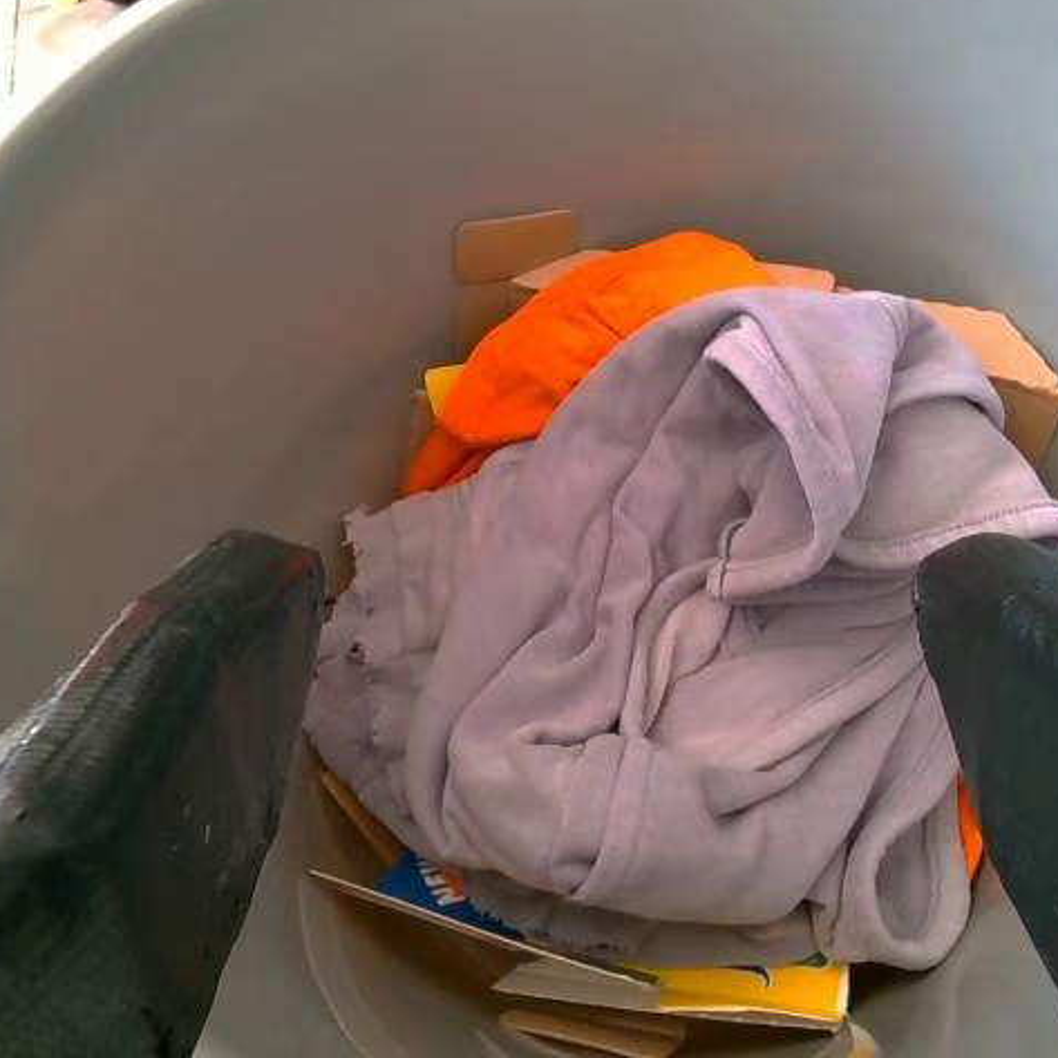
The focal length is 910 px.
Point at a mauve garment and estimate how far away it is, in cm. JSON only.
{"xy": [730, 636], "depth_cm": 29.9}
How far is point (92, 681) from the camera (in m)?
0.066
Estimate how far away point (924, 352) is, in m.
0.273
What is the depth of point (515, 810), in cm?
23.6
